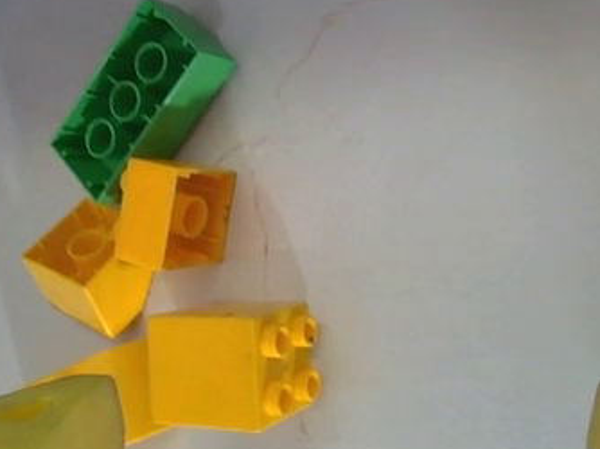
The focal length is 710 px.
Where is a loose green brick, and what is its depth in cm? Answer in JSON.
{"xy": [142, 94], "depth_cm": 22.8}
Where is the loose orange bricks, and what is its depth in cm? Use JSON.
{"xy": [227, 367], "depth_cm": 19.6}
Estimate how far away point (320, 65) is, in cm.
22.4
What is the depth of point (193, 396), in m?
0.20
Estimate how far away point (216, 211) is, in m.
0.23
